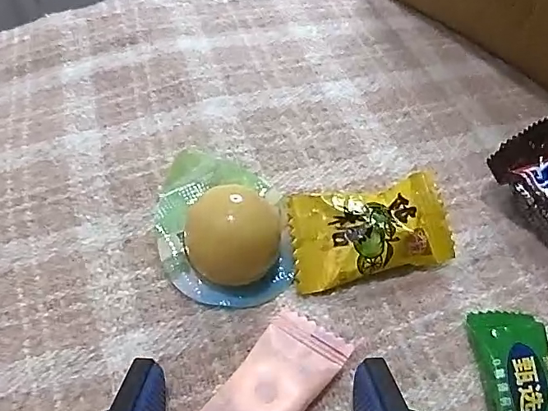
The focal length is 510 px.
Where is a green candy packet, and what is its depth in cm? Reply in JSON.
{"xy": [518, 390], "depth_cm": 11.5}
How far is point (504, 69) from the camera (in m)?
0.196
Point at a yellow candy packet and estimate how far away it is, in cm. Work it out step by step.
Pixel: (370, 231)
Edge pixels: (361, 191), (376, 276)
Span in pixels = √((376 − 361)² + (276 − 191)²) = 86 px
Real span ≈ 2.4 cm
Distance from the camera = focal length × real span ÷ span in pixels = 510 × 2.4 ÷ 86 = 14.2 cm
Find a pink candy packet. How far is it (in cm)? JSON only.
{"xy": [264, 408], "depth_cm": 11.3}
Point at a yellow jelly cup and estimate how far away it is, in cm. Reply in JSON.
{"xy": [231, 233], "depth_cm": 12.7}
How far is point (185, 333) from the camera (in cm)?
12.6
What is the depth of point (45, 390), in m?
0.114
